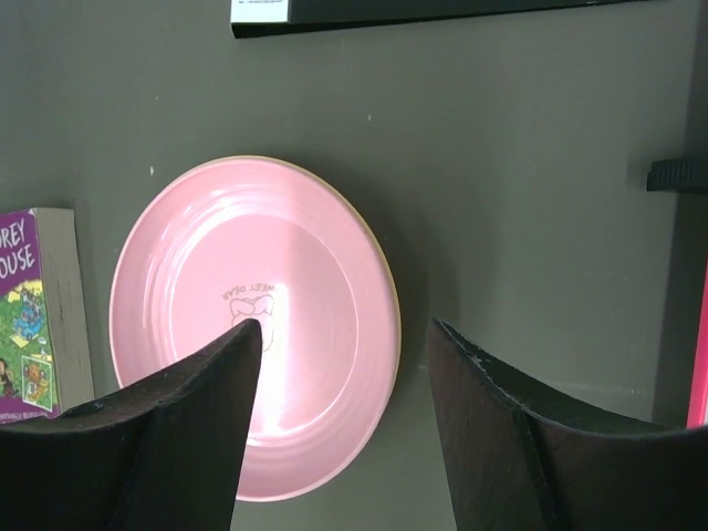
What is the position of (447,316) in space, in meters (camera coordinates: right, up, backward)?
(0.053, -0.027, -0.244)

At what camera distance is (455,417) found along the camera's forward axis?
4.35 inches

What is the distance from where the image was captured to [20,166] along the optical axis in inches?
14.20

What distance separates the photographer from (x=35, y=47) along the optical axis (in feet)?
1.13

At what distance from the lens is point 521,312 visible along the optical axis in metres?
0.23

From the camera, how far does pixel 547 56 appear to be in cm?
21.8

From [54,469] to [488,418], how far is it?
0.07 meters

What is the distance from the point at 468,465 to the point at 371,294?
0.14m

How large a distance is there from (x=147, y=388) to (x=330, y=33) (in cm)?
23.9

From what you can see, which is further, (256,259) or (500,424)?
(256,259)

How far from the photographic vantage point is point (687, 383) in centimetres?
20.5

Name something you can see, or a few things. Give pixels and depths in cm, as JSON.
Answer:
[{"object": "pink plate", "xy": [245, 267], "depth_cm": 27.0}]

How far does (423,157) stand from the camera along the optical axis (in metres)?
0.24

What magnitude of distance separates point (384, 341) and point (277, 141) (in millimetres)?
144

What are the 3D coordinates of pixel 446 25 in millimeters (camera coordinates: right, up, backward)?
(50, 132, -234)

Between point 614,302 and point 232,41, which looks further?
point 232,41

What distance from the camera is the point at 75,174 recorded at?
339 millimetres

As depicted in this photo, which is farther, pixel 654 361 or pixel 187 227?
pixel 187 227
